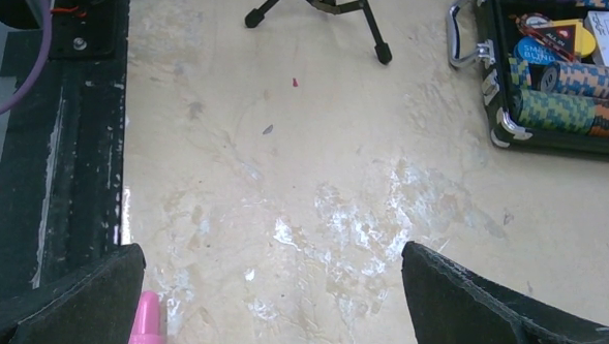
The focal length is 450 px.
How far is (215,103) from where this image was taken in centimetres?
45.9

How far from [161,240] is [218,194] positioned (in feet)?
0.213

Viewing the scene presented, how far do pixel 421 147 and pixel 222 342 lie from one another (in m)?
0.262

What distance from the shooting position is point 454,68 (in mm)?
510

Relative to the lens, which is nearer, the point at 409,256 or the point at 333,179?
the point at 409,256

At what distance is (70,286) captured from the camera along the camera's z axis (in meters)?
0.097

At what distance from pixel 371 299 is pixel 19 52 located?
44.0 centimetres

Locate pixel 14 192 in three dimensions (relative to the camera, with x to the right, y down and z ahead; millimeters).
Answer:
(-258, 18, 380)

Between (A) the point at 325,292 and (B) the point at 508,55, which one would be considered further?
(B) the point at 508,55

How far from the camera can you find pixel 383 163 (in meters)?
0.438

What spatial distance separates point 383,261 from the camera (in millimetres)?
385

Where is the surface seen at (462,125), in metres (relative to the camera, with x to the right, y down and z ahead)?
(0.159, -0.046, 0.469)

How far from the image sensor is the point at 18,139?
40.9 centimetres

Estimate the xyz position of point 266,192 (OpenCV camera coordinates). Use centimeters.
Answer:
(-3.6, 1.9, 41.1)

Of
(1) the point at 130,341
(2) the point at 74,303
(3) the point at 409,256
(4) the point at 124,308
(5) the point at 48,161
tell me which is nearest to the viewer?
(2) the point at 74,303

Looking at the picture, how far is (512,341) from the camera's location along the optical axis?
8.1cm

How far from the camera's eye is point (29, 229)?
363mm

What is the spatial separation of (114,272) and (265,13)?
44.3cm

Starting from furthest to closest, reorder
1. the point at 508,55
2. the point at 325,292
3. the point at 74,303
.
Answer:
the point at 508,55, the point at 325,292, the point at 74,303

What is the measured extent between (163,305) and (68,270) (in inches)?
3.36

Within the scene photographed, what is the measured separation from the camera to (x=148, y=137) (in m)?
0.431

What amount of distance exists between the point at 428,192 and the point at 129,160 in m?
0.282

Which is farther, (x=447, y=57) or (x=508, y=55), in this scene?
(x=447, y=57)
